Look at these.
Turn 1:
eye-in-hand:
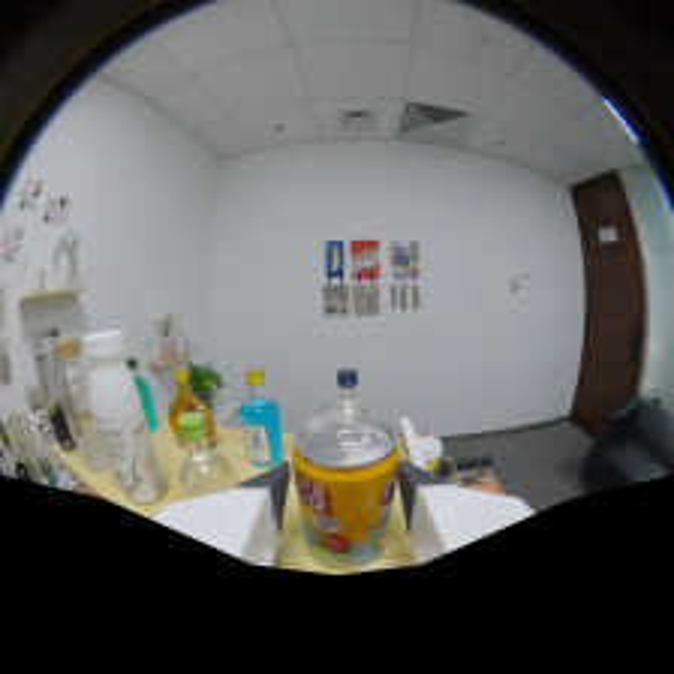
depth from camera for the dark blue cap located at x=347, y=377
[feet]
0.7 ft from the camera.

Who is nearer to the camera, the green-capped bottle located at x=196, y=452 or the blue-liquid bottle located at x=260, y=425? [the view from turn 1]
The green-capped bottle is closest.

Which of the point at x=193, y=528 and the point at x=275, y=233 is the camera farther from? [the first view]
The point at x=275, y=233 sits farther back.

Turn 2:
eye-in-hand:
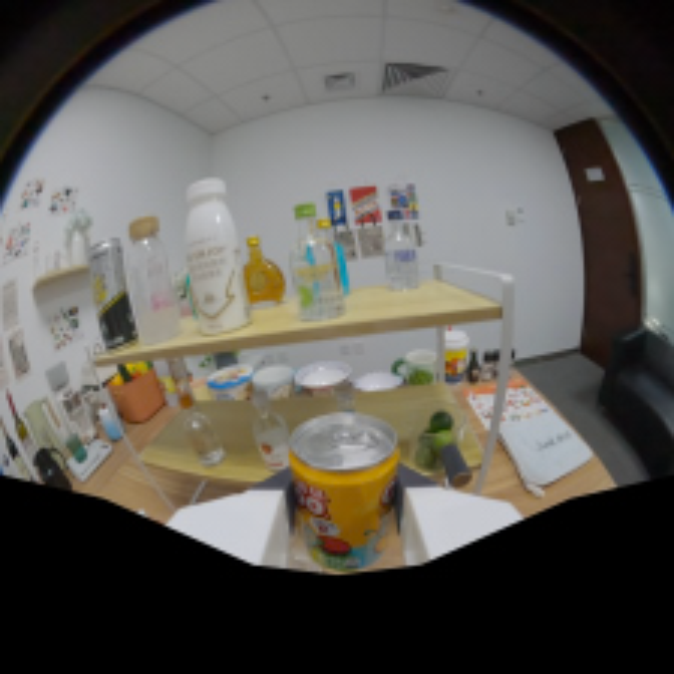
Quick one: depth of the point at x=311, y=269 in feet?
Roughly 0.6 ft from the viewpoint.

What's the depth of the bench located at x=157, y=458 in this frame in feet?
It's about 1.0 ft away.

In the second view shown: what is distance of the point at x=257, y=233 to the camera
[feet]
Approximately 6.2 ft.

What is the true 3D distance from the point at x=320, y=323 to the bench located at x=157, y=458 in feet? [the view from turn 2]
roughly 1.1 ft

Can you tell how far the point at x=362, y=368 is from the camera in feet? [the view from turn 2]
The point at x=362, y=368 sits about 7.2 ft away.

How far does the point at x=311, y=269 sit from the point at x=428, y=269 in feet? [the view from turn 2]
6.3 ft or so.

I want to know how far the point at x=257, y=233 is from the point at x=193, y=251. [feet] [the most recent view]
Straight line: 6.3 ft.

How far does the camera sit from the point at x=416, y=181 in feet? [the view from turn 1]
It's about 5.6 ft away.

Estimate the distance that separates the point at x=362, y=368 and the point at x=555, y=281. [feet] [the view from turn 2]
My estimate is 6.8 ft.

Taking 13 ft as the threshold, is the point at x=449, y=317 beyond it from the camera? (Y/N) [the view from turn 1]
N

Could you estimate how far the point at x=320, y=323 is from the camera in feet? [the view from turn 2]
Estimated at 0.7 ft.

